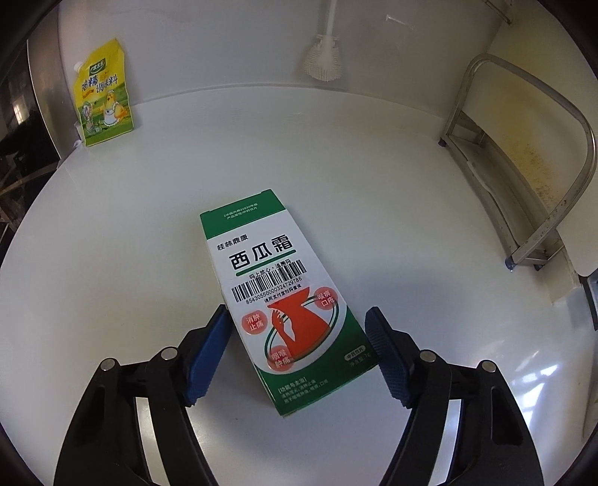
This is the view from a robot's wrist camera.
Input: How far into the scene is the white brush at pixel (323, 64), counting from the camera? [centimetres] Just the number.
Output: 20.7
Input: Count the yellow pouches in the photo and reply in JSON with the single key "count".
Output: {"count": 1}
Input: The spot at pixel (428, 163) and the spot at pixel (191, 281): which of them is farther from the lens?
Output: spot at pixel (428, 163)
Input: How much depth separates the spot at pixel (328, 384) from the white counter at pixel (131, 243)? [centimetres] Just the number.
Output: 6.2
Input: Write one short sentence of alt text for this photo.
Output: A two-fingered black gripper reaches toward a box with Chinese lettering on a white surface, with a pouch, a brush and a metal rack behind it.
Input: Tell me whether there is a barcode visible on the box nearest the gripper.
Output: Yes, a barcode is visible on the box.
Input: So which is further, the spot at pixel (410, 321) or the spot at pixel (151, 228)?
Output: spot at pixel (151, 228)
